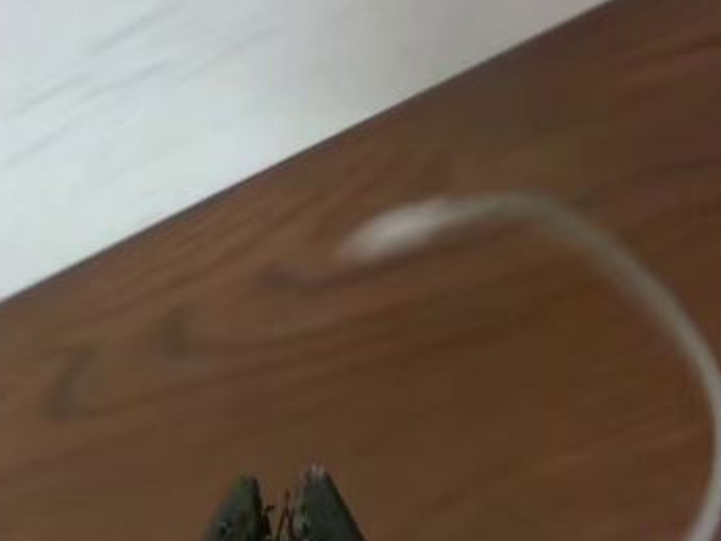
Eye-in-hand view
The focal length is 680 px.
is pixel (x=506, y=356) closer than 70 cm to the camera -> yes
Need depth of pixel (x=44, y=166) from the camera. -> 36.2 cm
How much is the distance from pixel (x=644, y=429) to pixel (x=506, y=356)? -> 7.2 cm
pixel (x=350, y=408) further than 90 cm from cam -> no
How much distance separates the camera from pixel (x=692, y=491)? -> 33.3 cm
